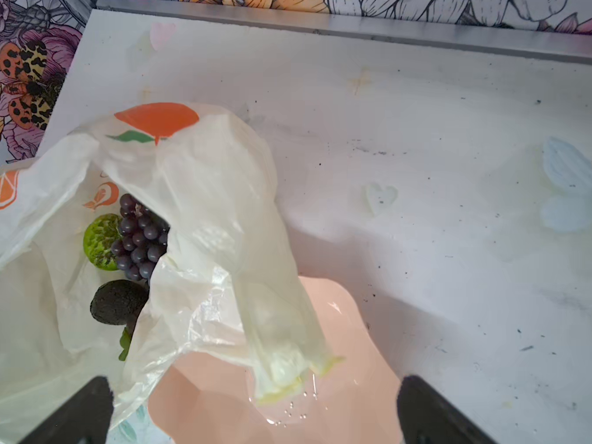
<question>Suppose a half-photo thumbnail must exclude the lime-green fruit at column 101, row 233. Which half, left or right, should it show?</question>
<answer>right</answer>
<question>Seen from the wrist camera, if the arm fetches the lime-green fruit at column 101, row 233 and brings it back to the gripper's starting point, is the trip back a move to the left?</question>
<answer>no</answer>
